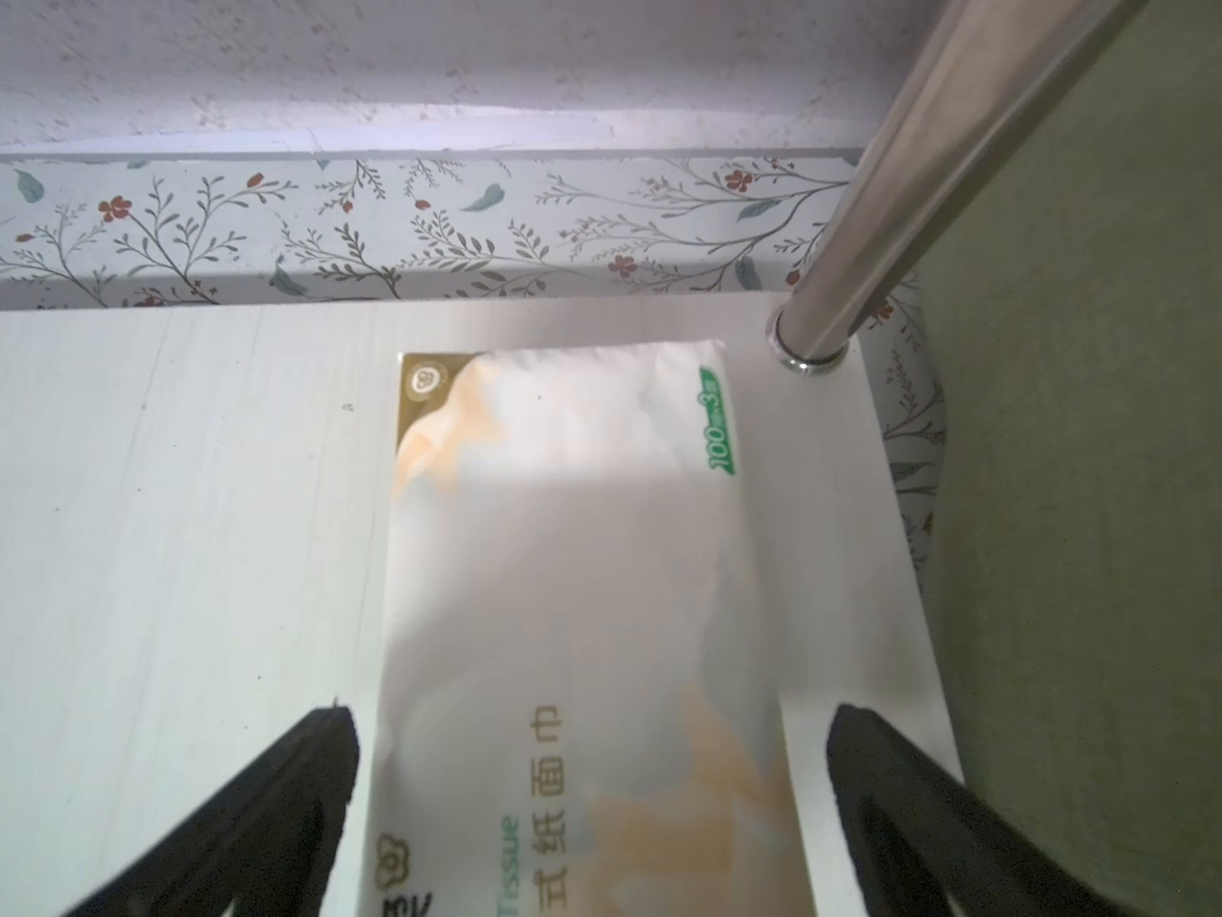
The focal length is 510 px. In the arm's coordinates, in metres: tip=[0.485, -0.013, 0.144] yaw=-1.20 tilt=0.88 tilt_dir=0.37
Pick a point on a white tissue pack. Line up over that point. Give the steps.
White tissue pack: pixel (579, 778)
Spot straight below the gripper: (594, 740)
Error right in the picture: about -0.002 m
Error up in the picture: about -0.006 m
Picture right, in the arm's axes = (cos(yaw), sin(yaw)) = (cos(-1.20), sin(-1.20)) = (0.362, -0.932)
Picture up, in the arm's axes = (-sin(yaw), cos(yaw)) = (0.932, 0.362)
Move = error right * picture right + error up * picture up = -0.002 * (0.362, -0.932) + (-0.006) * (0.932, 0.362) = (-0.006, 0.000) m
Goal = tip + move = (0.485, -0.013) + (-0.006, 0.000) = (0.479, -0.013) m
Distance to move = sqrt((-0.006)^2 + 0.000^2) = 0.006 m
Lined up before the move (within 0.02 m)? 0.006 < 0.02, so yes
